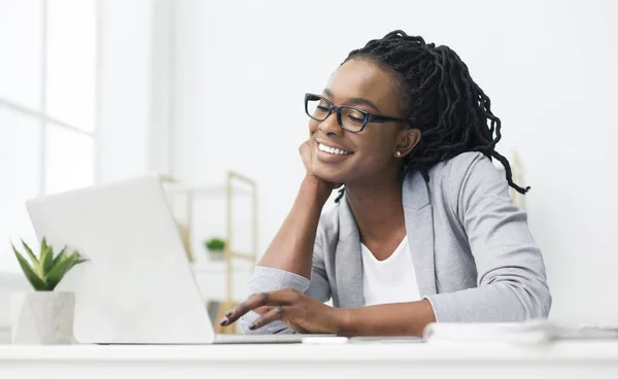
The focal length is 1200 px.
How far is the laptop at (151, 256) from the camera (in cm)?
156.4
